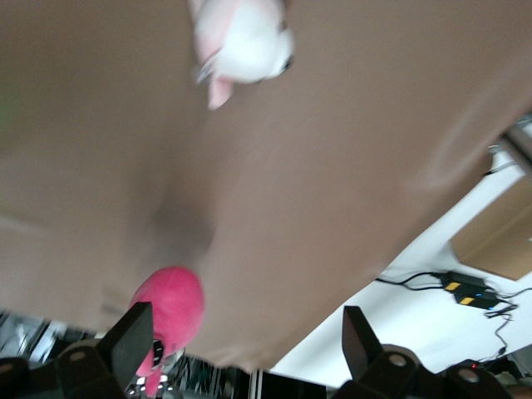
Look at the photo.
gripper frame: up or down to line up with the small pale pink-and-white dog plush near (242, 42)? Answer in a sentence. In the tool frame, pointing straight at the small pale pink-and-white dog plush near (242, 42) requires the gripper to move up.
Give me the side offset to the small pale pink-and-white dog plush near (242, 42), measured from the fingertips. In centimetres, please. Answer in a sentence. The side-to-side move that centers the gripper on the small pale pink-and-white dog plush near (242, 42) is 1.7 cm to the left.
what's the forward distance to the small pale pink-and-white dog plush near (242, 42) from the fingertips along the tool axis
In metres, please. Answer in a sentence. The approach-axis offset between the TCP and the small pale pink-and-white dog plush near (242, 42) is 0.183 m.
